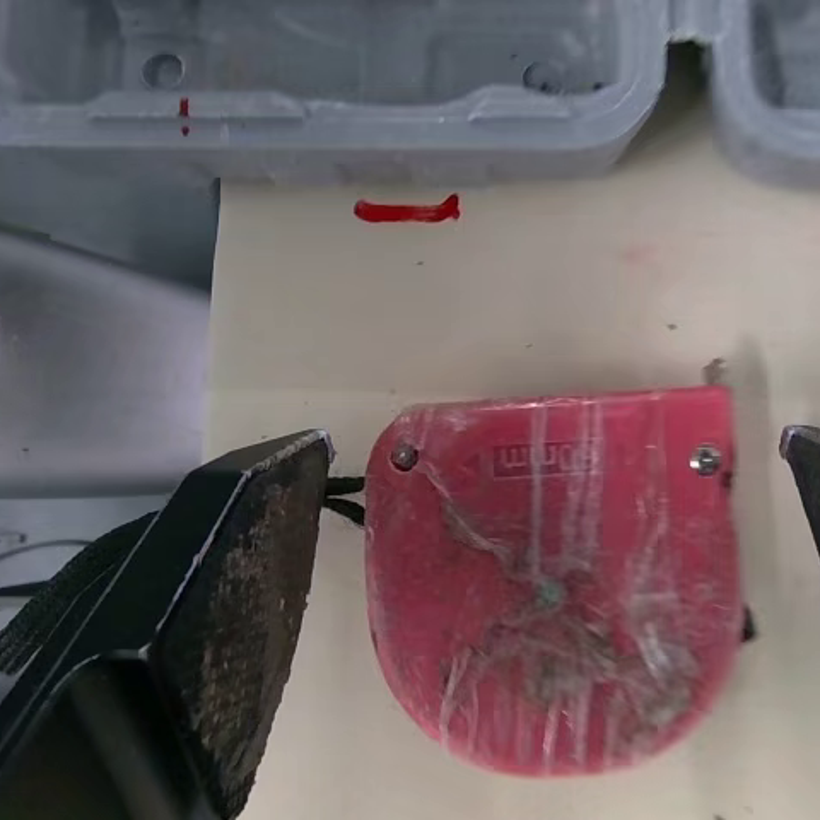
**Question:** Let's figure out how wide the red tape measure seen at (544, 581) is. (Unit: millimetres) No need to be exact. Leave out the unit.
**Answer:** 53

